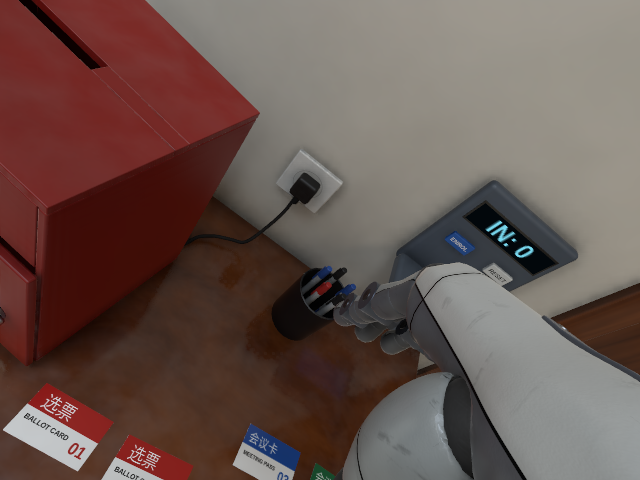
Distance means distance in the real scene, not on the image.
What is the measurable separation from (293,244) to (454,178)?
1.039 ft

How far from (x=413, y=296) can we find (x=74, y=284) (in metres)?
0.33

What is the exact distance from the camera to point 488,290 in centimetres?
11.2

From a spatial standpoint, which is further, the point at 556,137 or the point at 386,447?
the point at 556,137

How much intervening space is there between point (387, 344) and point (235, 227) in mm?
510

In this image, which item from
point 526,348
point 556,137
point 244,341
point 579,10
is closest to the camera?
point 526,348

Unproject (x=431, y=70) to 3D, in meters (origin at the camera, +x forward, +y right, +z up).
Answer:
(0.448, 0.133, 0.203)

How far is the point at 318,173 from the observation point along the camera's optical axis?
581 millimetres

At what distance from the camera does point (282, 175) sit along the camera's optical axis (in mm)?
606

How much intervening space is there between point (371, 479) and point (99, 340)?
18.93 inches

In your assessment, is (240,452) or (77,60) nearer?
(77,60)

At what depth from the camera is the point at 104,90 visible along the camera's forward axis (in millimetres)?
287

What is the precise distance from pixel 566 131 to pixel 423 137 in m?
0.16

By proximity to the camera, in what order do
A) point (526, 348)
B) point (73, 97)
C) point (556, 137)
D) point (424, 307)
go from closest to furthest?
point (526, 348) < point (424, 307) < point (73, 97) < point (556, 137)

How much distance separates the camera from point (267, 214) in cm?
68.4

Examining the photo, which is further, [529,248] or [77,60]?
[529,248]

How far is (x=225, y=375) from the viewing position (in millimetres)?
534

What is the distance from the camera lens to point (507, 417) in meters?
0.07

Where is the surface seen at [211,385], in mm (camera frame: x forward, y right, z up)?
(517, -149, -200)

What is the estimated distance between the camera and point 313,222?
0.66 metres

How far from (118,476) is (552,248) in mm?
608

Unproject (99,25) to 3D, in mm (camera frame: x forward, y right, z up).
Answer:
(321, -189, 184)

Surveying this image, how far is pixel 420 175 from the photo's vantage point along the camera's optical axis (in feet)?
1.76
